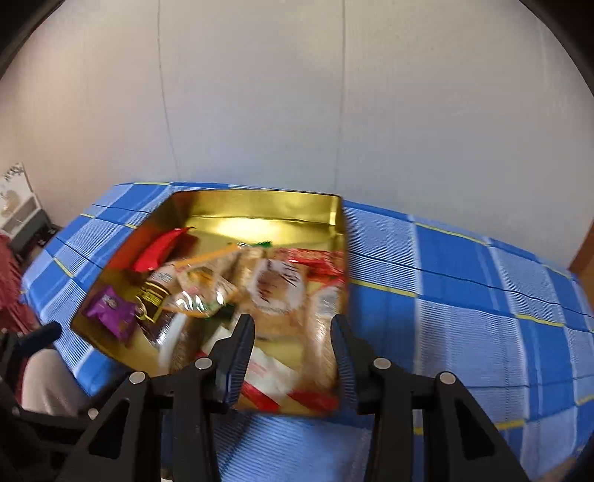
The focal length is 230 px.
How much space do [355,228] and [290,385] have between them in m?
0.249

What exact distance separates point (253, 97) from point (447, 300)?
45.6cm

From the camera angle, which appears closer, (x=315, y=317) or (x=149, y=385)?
(x=149, y=385)

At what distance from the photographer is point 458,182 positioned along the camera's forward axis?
1.077ft

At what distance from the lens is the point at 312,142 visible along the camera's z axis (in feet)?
1.244

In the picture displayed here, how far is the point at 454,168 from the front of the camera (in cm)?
31.6

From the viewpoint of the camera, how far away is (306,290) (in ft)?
0.759

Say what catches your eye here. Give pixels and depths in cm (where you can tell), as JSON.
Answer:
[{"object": "small white cabinet", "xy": [19, 208]}, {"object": "blue plaid tablecloth", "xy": [464, 297], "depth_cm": 24.0}]

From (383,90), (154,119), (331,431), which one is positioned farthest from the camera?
(154,119)

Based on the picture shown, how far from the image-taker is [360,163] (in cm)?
37.9

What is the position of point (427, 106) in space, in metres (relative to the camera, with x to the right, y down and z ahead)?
(0.222, -0.253, 0.265)

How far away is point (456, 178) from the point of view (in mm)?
326

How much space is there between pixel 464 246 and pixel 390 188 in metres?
0.176

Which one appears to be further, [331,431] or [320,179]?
[320,179]

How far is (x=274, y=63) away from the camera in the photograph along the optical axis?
287 mm

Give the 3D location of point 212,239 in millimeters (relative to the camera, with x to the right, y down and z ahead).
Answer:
(-120, -30, 330)

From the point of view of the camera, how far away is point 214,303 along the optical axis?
19.8cm

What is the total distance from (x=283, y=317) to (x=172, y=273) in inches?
5.52
